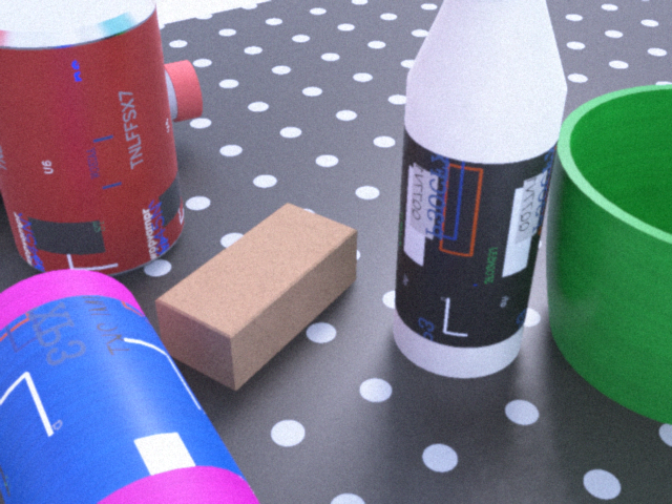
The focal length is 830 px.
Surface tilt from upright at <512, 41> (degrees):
22
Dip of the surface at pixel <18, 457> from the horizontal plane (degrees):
50
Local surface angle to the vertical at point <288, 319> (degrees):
0
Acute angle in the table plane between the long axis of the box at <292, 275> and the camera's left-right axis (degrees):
55
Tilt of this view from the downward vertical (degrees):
53
